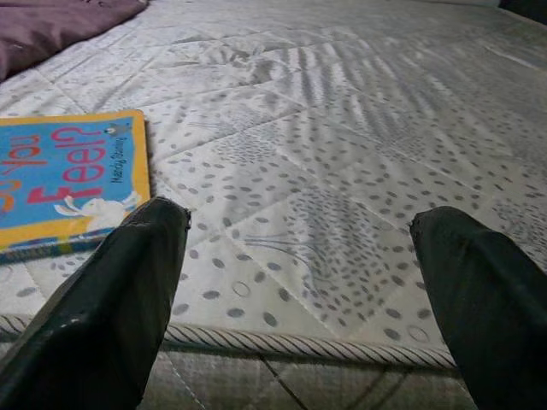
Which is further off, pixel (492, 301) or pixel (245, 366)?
pixel (245, 366)
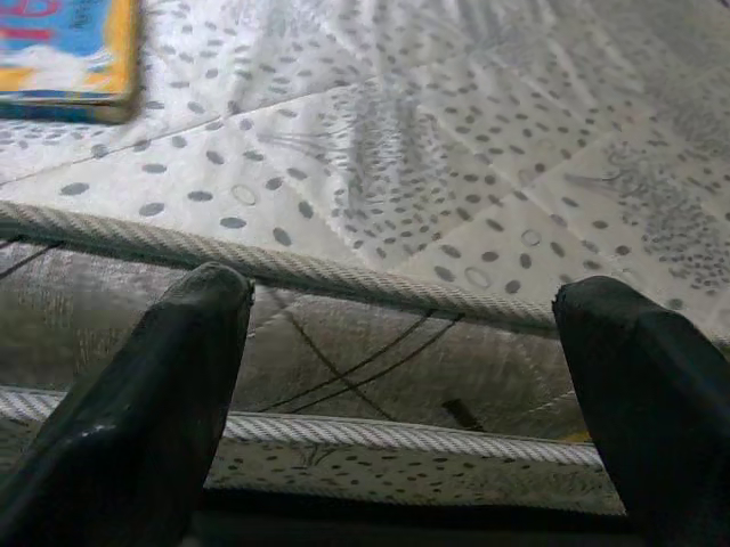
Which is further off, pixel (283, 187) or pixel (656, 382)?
pixel (283, 187)
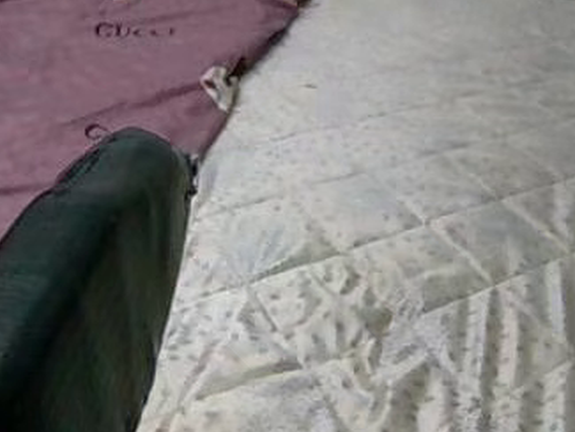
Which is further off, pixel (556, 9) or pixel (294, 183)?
pixel (556, 9)
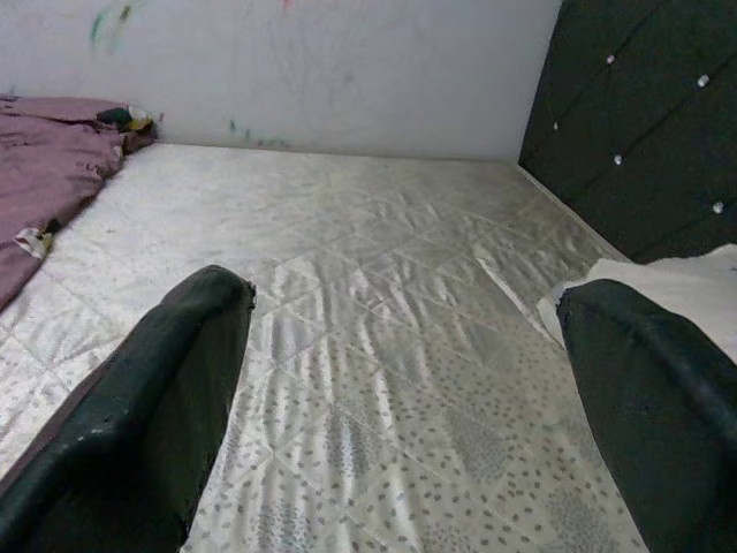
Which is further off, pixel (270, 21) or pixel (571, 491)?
pixel (270, 21)
